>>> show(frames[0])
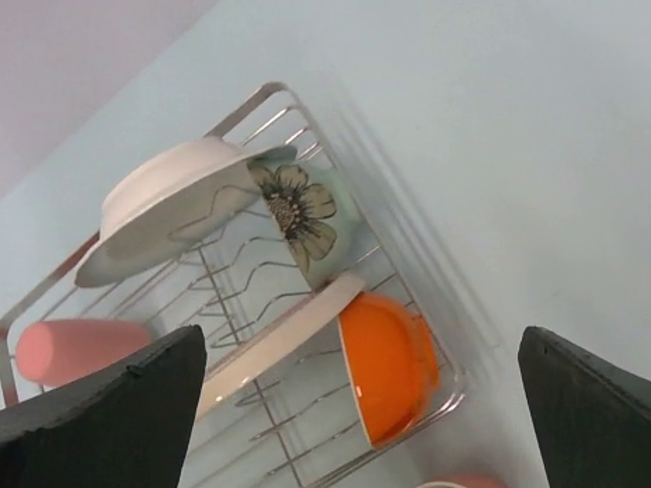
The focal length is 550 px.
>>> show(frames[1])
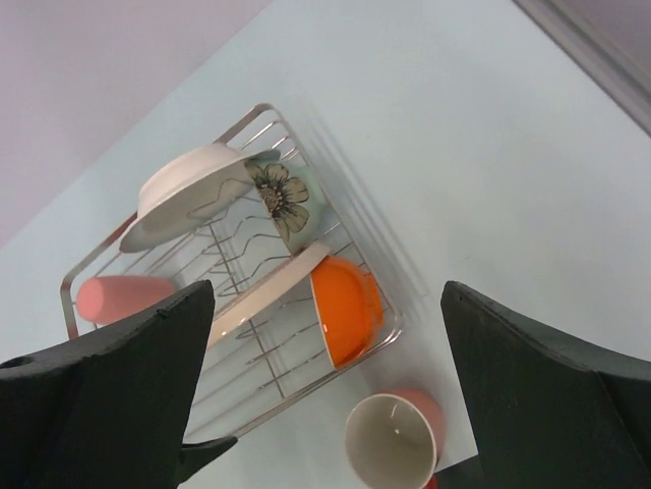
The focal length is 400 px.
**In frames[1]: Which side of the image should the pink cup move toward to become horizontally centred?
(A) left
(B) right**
(B) right

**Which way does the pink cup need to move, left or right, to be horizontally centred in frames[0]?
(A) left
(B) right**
(B) right

